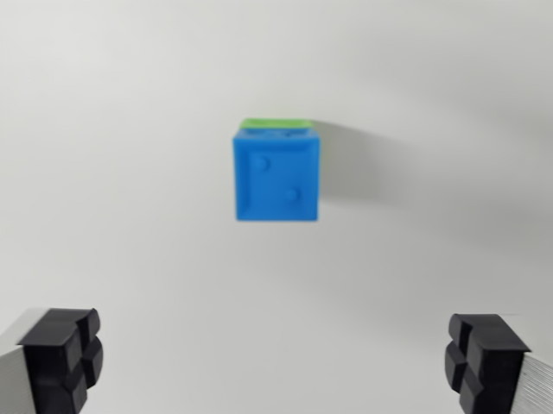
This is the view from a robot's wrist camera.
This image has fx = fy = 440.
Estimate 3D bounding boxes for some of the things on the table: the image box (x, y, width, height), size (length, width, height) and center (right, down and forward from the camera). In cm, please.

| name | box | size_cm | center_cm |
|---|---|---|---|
| blue cube | [233, 119, 87, 102] | [5.6, 5.2, 10.1] | [0.1, -3.3, 31.7] |

